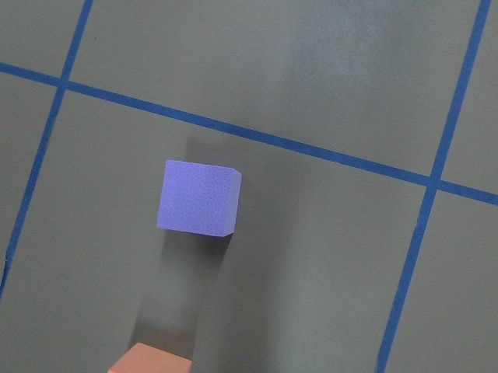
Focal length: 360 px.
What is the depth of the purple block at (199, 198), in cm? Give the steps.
Physical size ≈ 5.9 cm
Endpoints: (194, 232), (204, 165)
Apparent size = √((204 - 194)² + (232 - 165)²) = 68 px
Depth = focal length · physical size / apparent size = 360 · 5.9 / 68 = 31.2 cm
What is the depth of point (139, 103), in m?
0.384
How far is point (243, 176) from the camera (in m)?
0.370
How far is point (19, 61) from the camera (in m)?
0.399
